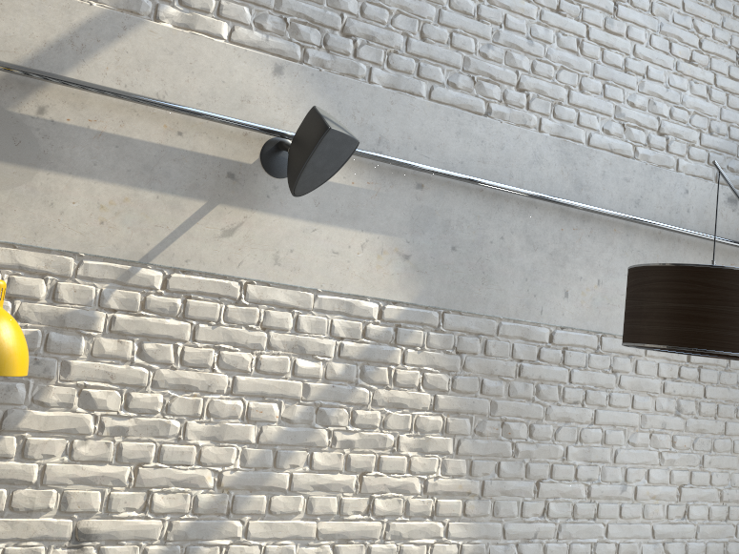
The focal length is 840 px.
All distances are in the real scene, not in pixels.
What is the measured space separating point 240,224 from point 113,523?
1.01 metres

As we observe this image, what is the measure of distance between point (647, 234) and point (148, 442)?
7.65ft

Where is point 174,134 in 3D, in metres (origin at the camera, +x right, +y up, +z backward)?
(-0.63, 0.46, -2.72)

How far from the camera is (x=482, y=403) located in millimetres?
3314

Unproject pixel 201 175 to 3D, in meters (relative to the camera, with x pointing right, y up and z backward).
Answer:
(-0.55, 0.33, -2.77)

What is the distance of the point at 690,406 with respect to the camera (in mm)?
3882

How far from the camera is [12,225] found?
2482mm

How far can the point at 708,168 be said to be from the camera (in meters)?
3.97

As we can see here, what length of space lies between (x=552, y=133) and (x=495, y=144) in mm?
315

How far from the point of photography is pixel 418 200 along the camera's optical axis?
3.18m

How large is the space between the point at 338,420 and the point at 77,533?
92 centimetres

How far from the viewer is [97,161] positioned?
2.60m

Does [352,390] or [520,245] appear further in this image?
[520,245]

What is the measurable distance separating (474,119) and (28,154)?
1668 mm

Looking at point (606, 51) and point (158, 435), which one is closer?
point (158, 435)

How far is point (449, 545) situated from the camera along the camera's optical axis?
3232 millimetres

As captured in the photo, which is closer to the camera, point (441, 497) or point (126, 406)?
point (126, 406)

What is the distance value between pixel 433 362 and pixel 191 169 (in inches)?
45.7

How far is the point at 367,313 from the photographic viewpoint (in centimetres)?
307

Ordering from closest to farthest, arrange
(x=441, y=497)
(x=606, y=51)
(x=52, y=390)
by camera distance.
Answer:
(x=52, y=390) → (x=441, y=497) → (x=606, y=51)

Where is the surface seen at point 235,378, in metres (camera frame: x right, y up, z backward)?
(-0.45, -0.33, -2.82)

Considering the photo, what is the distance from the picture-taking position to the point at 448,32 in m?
3.27

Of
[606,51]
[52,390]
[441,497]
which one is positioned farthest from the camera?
[606,51]
